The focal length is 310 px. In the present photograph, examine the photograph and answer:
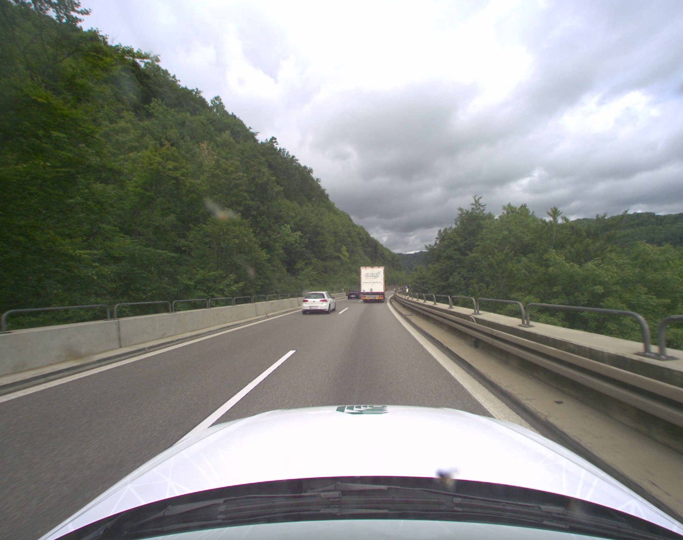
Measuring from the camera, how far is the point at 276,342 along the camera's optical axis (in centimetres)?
897

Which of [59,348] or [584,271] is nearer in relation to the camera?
[59,348]

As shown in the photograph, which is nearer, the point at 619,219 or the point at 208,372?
the point at 208,372

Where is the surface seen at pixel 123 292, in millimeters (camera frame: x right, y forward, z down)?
(-12996, 19220, 1359)

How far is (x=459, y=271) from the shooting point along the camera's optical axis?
5201 cm

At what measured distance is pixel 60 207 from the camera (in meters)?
15.0

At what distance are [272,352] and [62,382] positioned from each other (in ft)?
12.3

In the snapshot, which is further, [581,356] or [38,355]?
[38,355]

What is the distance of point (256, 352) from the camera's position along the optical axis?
7612mm

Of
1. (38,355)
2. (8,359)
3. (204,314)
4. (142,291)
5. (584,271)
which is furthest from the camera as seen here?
(142,291)

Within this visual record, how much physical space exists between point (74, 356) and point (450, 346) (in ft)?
27.3

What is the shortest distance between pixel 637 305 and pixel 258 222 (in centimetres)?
2525

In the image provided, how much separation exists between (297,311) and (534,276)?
15.7m

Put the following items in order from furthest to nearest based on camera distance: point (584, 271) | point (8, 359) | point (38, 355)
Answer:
point (584, 271) > point (38, 355) > point (8, 359)

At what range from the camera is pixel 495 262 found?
24900mm

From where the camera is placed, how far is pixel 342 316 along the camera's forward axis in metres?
17.6

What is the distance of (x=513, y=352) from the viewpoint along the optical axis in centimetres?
482

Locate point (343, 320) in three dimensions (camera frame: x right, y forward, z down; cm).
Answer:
(15, 1530, 249)

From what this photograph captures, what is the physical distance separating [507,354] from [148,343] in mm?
8787

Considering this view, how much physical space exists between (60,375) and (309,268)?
58.9 m

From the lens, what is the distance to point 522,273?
2479 centimetres

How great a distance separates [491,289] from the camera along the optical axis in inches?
950

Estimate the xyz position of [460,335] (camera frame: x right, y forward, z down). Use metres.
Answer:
(3.23, 8.08, 1.74)
